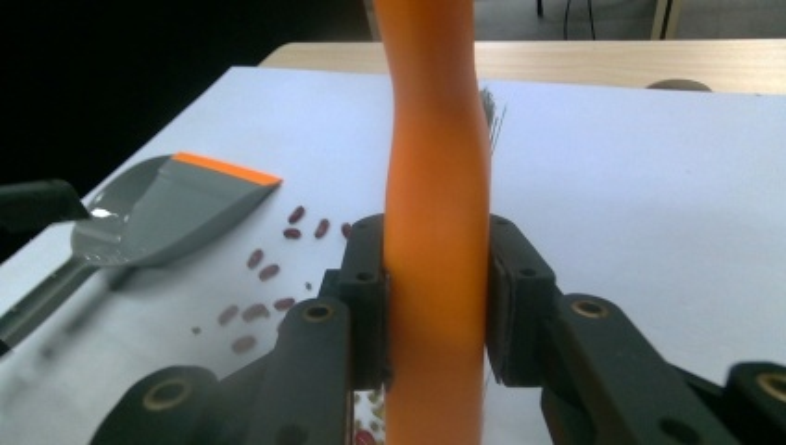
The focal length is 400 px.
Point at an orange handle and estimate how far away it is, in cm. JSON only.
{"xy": [438, 175], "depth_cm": 7.6}
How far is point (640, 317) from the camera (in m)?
0.21
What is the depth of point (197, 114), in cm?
52.2
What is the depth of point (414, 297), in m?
0.08
